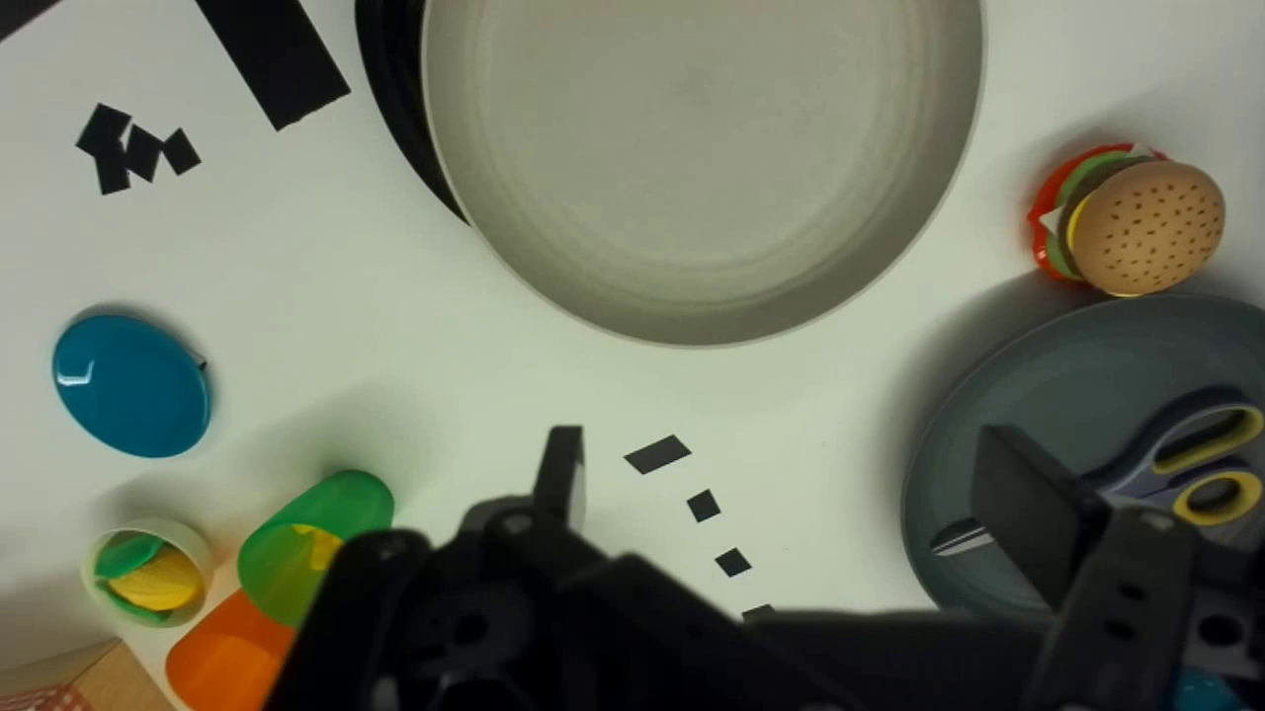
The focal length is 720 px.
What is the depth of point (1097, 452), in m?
0.451
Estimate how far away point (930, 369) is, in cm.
44.1
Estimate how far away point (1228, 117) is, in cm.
38.2
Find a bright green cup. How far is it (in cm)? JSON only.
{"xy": [348, 503], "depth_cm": 44.1}
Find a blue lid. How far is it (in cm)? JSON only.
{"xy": [134, 384], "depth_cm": 45.2}
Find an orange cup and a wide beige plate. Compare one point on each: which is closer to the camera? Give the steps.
Orange cup: pixel (225, 657), depth ≈ 45.8 cm
Wide beige plate: pixel (691, 307), depth ≈ 38.0 cm
Compare the depths: 38.0 < 45.8
Closer: wide beige plate
